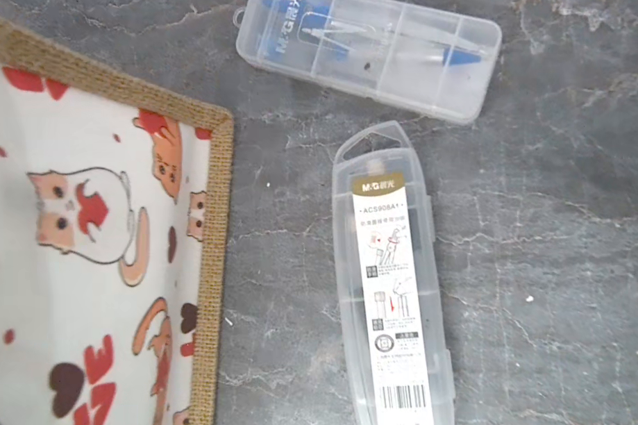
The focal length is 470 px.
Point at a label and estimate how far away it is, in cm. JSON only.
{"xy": [403, 409], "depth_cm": 20.6}
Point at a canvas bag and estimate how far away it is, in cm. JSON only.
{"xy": [61, 290], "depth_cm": 15.7}
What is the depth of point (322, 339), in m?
0.235
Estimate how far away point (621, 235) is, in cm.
20.0
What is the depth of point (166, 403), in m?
0.220
